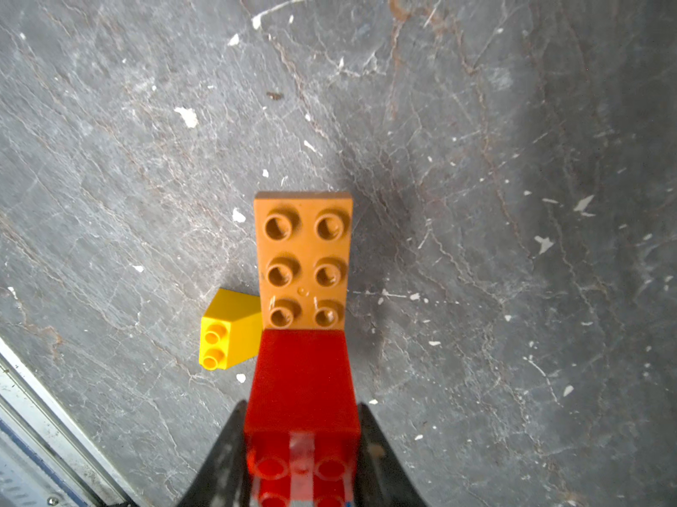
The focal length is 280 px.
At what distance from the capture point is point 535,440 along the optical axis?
0.233 metres

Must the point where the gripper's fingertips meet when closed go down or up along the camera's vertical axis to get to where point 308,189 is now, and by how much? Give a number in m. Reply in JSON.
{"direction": "up", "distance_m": 0.082}

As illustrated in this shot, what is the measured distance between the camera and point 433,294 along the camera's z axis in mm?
179

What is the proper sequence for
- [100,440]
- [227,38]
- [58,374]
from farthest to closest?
1. [100,440]
2. [58,374]
3. [227,38]

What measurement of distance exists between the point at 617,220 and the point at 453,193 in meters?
0.087

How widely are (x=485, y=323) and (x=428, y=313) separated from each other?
0.120 feet

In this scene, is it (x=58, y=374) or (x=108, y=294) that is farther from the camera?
(x=58, y=374)

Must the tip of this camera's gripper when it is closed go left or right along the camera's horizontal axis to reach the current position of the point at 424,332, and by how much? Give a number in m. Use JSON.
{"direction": "right", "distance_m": 0.064}

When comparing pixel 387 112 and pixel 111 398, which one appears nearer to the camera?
pixel 387 112

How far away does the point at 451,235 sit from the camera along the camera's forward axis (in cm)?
16.5

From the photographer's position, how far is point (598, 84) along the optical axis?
141 mm

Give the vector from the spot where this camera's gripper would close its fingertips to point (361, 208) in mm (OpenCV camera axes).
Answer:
(22, -73, 62)

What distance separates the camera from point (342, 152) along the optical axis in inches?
5.68

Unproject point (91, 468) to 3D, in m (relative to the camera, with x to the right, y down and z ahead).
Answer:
(-0.224, 0.182, 0.232)

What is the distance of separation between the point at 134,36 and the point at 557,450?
0.366 metres

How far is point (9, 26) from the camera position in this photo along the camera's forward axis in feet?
0.371

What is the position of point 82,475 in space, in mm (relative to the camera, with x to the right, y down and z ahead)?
(-236, 191, 235)

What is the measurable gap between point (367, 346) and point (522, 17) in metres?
0.172

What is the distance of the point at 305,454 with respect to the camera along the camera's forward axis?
0.256 ft

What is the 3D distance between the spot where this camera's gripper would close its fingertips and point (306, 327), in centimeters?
2.8

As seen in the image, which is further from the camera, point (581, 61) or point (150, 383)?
point (150, 383)

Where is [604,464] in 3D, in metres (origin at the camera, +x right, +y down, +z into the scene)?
(0.203, 0.152, 0.245)

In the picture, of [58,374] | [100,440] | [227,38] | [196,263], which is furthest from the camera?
[100,440]

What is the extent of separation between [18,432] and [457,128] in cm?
38.6

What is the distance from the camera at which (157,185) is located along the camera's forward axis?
14.4cm

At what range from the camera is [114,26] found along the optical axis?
117mm

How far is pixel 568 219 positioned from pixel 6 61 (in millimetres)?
290
